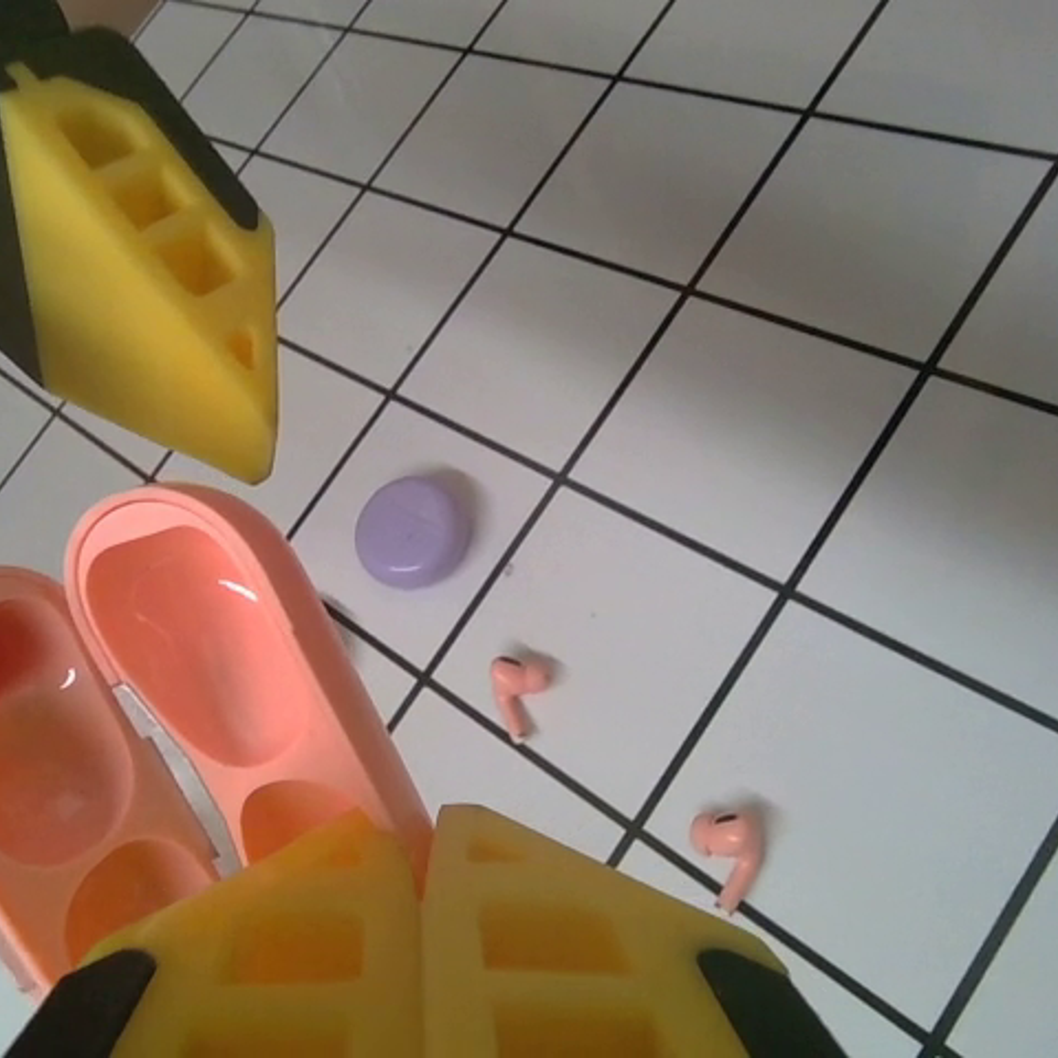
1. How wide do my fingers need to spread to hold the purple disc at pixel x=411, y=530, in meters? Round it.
0.05 meters
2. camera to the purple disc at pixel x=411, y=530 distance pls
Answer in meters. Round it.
0.36 meters
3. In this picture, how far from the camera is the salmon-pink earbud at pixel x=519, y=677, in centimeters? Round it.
33 centimeters
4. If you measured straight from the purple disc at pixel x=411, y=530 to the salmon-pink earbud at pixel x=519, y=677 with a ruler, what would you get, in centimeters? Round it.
8 centimeters
